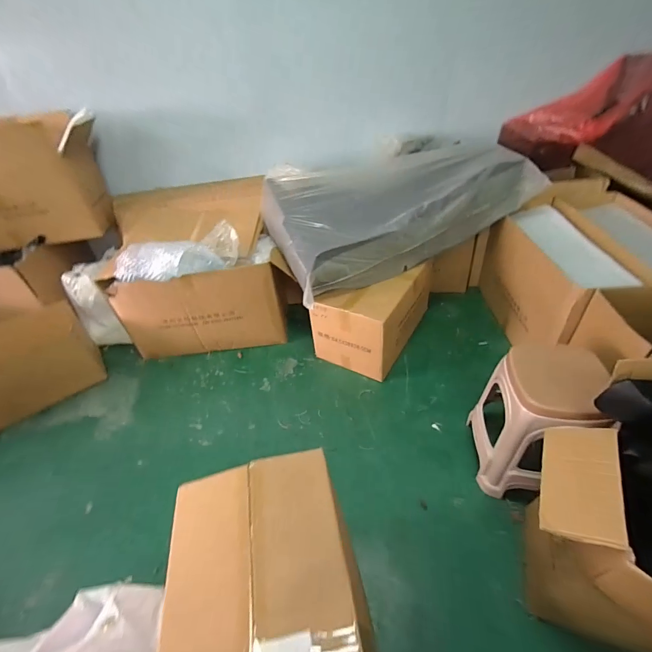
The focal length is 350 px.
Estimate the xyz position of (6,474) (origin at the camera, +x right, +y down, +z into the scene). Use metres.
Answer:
(-1.317, 0.614, 1.453)

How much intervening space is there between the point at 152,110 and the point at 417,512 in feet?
7.327

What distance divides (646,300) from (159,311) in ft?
6.241

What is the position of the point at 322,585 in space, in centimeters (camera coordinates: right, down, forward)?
(-0.6, 49.6, 67.3)

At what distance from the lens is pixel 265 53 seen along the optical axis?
1.783 meters

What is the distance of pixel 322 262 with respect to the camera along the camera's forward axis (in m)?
1.458

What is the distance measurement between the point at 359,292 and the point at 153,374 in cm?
109.7

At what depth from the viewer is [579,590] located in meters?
0.877

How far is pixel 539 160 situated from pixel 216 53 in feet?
6.078

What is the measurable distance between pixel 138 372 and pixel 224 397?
485mm

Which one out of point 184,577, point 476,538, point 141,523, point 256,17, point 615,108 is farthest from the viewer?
point 615,108

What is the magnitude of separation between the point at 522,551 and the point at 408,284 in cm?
103.9

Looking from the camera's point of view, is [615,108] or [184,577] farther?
[615,108]

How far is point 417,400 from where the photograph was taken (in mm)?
1572

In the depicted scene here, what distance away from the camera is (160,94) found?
5.872ft

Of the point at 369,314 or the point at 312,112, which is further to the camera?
the point at 312,112

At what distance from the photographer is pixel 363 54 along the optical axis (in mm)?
1731

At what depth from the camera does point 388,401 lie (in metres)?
1.584

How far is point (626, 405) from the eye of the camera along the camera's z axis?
2.696 ft

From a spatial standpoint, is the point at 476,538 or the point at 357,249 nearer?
the point at 476,538

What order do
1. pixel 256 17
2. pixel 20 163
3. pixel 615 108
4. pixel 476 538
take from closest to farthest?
1. pixel 476 538
2. pixel 20 163
3. pixel 256 17
4. pixel 615 108

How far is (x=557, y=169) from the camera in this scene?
6.661 ft

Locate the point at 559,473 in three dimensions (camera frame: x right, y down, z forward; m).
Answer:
(0.533, 0.336, 0.804)
